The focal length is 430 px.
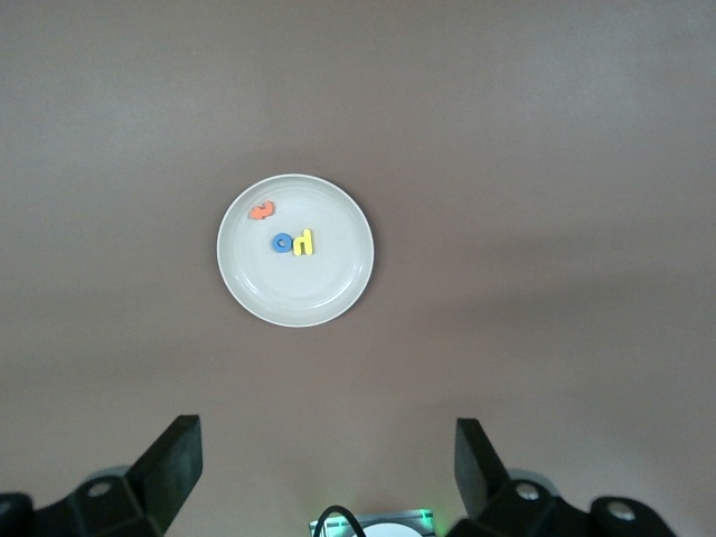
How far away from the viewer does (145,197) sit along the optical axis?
551mm

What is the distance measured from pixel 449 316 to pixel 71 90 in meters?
0.556

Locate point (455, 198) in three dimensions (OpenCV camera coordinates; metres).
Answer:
(0.123, -0.093, 0.561)

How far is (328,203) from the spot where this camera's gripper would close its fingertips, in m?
0.414

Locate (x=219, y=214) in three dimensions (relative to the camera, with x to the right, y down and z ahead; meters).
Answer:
(-0.182, -0.072, 0.559)

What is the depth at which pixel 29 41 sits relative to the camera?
0.503 m

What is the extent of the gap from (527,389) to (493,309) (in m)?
0.140

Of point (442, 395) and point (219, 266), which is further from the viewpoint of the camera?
point (442, 395)

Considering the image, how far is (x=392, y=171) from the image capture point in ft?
1.806

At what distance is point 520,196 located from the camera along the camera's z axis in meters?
0.562

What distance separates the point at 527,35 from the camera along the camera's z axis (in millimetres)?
515

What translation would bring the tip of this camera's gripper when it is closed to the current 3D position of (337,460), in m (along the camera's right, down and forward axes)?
(-0.025, 0.229, 0.492)

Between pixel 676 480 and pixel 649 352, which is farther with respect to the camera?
pixel 676 480

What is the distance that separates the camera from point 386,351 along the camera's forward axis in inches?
24.11

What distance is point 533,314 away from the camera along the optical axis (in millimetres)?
604

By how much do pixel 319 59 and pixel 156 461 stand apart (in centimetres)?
50.0

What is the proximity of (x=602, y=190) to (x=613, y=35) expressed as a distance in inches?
7.31

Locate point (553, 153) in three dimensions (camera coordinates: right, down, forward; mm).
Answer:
(246, -149, 550)

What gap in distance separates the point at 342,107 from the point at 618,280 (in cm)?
43.9

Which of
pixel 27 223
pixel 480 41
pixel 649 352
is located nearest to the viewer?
pixel 480 41

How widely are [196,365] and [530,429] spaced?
0.503 meters

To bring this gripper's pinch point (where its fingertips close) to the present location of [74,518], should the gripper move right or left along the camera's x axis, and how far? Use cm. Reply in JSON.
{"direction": "left", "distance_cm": 5.4}

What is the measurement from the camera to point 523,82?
52.8cm

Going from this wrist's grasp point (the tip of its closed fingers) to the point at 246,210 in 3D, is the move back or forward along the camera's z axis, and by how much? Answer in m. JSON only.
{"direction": "forward", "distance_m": 0.383}

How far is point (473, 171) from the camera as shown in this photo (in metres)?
0.553

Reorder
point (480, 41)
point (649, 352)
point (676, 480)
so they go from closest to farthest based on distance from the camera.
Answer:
1. point (480, 41)
2. point (649, 352)
3. point (676, 480)

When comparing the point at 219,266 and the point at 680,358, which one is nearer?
the point at 219,266
